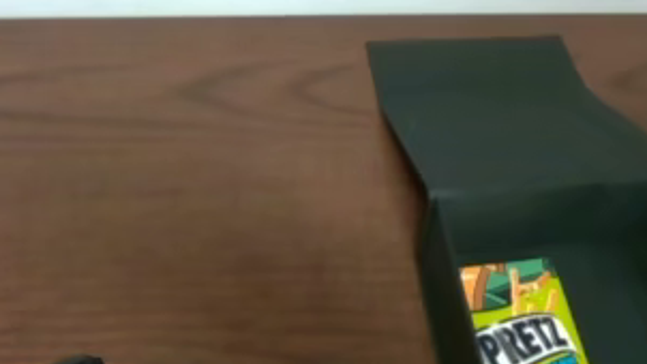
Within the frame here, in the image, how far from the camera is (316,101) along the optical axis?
24.10 inches

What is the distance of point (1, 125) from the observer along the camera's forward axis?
1.924 feet

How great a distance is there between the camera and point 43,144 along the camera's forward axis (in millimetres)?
575

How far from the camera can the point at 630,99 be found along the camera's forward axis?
628 mm

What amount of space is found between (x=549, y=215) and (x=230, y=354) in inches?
9.32

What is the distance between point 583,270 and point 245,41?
1.193ft

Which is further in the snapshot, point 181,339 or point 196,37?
point 196,37

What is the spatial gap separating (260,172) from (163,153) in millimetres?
77

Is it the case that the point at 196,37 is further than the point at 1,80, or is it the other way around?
the point at 196,37

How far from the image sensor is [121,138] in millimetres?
580

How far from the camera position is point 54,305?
49.2cm

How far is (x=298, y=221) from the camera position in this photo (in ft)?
1.757

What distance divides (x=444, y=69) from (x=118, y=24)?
0.302 metres

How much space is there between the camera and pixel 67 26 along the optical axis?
659 millimetres

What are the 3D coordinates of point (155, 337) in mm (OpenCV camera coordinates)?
(-107, 100, 478)

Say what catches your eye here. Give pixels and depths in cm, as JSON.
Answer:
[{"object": "container", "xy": [596, 170], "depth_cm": 47.7}]

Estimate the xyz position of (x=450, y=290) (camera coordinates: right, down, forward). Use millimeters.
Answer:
(82, 69, 440)

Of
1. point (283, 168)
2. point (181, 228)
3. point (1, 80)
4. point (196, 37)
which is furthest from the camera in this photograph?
point (196, 37)
